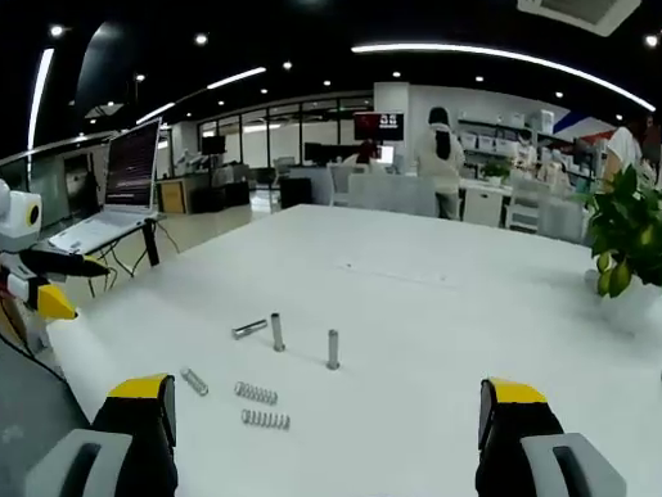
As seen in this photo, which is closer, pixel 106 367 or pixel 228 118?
pixel 106 367

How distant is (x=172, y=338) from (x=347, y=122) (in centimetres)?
612.0

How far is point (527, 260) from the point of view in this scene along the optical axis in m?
0.668

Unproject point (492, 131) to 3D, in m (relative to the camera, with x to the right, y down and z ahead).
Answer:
(3.293, -2.414, 4.454)

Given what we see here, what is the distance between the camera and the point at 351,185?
4.429ft

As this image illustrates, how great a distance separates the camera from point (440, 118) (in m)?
2.167

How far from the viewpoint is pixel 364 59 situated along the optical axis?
13.586 ft

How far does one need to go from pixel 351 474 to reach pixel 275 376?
161 mm

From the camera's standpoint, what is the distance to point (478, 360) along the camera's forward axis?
32.5 centimetres

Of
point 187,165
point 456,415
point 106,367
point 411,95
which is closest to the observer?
point 456,415

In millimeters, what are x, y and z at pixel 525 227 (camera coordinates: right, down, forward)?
(2025, -242, 2310)

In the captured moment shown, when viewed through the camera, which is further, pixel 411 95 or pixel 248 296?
pixel 411 95

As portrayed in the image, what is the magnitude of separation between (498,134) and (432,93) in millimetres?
1626

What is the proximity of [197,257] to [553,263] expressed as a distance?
106.9 cm

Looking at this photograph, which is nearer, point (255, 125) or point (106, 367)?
point (106, 367)

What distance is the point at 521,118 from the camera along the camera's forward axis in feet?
13.493

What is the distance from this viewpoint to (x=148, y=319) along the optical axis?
1.339 feet

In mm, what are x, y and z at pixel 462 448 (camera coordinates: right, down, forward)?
(138, 203, 199)

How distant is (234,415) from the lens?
0.248 metres

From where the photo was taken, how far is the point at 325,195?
4703mm

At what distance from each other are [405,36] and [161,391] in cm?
446.0

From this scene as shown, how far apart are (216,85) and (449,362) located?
17.960ft

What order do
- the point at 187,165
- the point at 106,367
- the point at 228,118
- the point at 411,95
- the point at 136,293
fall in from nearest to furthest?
1. the point at 106,367
2. the point at 136,293
3. the point at 187,165
4. the point at 411,95
5. the point at 228,118
